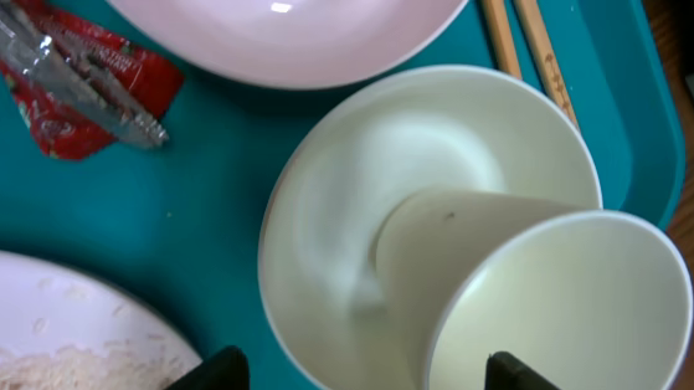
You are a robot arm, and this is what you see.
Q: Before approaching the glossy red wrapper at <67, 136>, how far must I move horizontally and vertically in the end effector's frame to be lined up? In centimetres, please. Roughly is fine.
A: Go 10 centimetres left and 4 centimetres up.
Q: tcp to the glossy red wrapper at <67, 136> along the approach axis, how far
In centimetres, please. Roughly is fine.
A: 6 centimetres along the approach axis.
